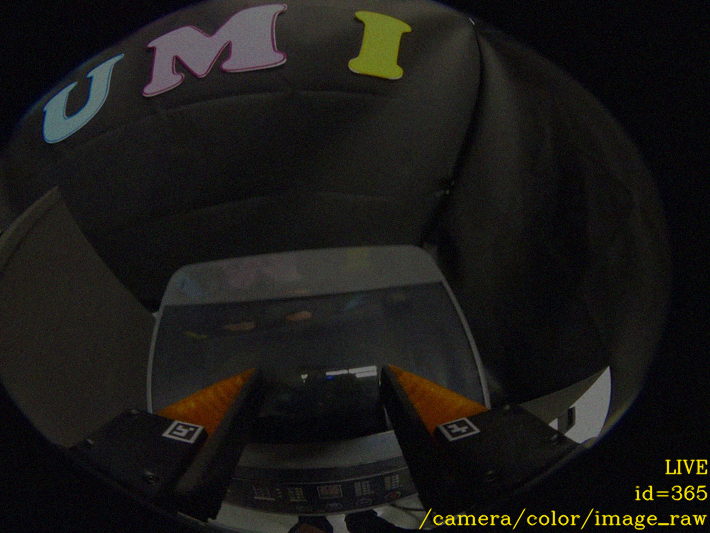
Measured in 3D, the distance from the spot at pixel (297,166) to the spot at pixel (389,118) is 0.259 meters.
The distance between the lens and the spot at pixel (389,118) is 0.467 meters.
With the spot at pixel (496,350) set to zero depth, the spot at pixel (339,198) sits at -0.122 meters.
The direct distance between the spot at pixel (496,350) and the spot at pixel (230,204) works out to 1.017 meters.
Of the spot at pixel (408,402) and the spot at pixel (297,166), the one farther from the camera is the spot at pixel (297,166).
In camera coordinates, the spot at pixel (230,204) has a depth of 0.527 meters.
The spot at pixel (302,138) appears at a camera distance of 0.458 meters.
